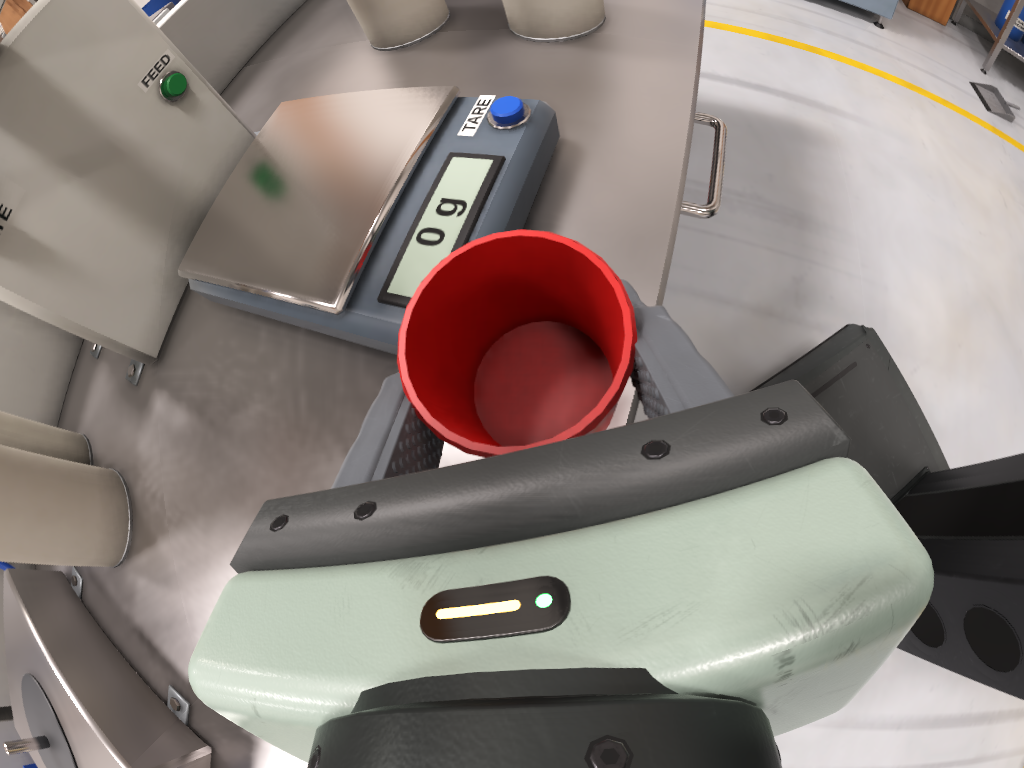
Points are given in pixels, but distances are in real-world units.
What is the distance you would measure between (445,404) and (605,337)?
66 mm

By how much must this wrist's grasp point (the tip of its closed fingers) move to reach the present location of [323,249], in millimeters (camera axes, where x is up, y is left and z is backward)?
(61, 122, -69)

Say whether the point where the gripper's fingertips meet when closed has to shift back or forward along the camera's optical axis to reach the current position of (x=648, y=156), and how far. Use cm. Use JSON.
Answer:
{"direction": "forward", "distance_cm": 10.3}

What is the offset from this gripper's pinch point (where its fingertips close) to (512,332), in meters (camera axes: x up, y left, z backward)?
(0.001, 0.006, -0.018)

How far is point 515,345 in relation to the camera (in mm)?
200

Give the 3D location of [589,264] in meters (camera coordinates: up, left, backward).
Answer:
(0.036, -0.024, -0.133)

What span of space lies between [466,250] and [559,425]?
8.4cm

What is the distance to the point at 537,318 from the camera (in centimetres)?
19.7

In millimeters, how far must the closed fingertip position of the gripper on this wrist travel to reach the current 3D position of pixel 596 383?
37

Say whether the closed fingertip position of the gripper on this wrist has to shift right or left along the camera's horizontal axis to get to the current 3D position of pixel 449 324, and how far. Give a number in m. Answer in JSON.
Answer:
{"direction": "left", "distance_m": 0.029}

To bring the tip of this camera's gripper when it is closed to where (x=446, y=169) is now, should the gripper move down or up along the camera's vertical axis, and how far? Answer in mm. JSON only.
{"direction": "up", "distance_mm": 112}

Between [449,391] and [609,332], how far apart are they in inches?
2.47

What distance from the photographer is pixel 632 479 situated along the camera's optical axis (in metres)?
0.06

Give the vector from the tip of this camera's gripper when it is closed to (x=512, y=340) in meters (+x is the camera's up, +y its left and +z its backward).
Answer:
(-0.003, 0.006, -0.017)

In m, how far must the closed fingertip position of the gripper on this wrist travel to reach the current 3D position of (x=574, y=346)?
0.02

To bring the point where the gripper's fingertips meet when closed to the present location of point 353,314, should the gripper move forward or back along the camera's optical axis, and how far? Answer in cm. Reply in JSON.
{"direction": "forward", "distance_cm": 6.3}

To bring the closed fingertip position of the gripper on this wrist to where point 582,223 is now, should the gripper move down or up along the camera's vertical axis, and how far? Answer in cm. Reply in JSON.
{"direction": "up", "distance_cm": 8.4}

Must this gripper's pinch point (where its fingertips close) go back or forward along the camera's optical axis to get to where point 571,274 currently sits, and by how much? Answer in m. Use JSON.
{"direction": "back", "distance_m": 0.035}

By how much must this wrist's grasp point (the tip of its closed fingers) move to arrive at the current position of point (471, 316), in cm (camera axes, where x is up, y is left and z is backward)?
(0.4, 2.2, 1.1)

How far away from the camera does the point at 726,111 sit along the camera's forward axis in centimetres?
128.2
